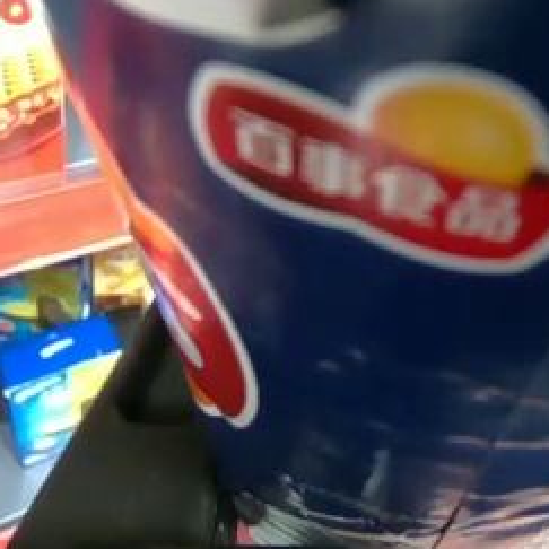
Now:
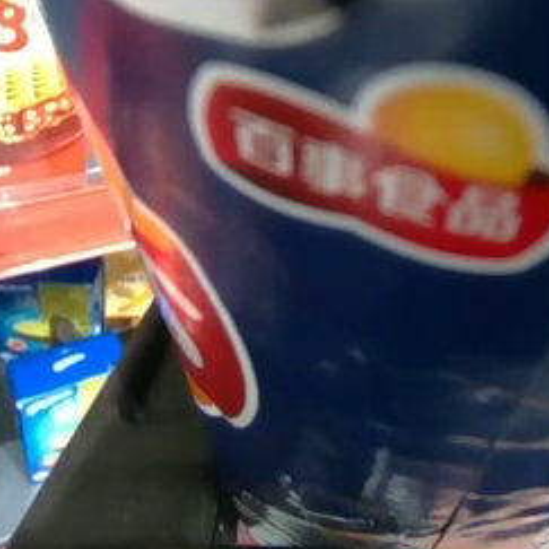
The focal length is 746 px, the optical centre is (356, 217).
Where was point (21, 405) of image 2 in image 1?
[9, 393]
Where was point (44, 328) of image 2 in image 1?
[31, 309]
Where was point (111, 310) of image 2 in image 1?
[100, 289]
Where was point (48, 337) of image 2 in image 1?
[36, 318]
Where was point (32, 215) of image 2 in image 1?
[11, 216]
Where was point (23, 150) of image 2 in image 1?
out of view
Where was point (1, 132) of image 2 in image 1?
out of view
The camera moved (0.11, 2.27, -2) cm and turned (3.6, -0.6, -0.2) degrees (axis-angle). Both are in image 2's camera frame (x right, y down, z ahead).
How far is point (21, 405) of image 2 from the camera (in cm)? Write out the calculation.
Match in image 1: (9, 393)
Lens distortion: small
With the camera's turn undone = (9, 393) rotated by (-3.6, 0.6, 0.2) degrees = (12, 441)
Shift in y = 441 - 405 = 36 px
Pixels from centre = 441 - 217 = 224 px
Depth = (focal length * move down - pixels from centre * move ahead) / shift = (746 * 2.27 - 224 * (-2)) / 36 = (1693.42 - (-448)) / 36 = 2141.42 / 36 = 59.5 cm
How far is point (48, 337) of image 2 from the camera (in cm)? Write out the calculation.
Match in image 1: (36, 318)
Lens distortion: small
With the camera's turn undone = (36, 318) rotated by (-3.6, 0.6, 0.2) degrees = (41, 365)
Shift in y = 365 - 337 = 28 px
Pixels from centre = 365 - 217 = 148 px
Depth = (focal length * move down - pixels from centre * move ahead) / shift = (746 * 2.27 - 148 * (-2)) / 28 = (1693.42 - (-296)) / 28 = 1989.42 / 28 = 71.1 cm
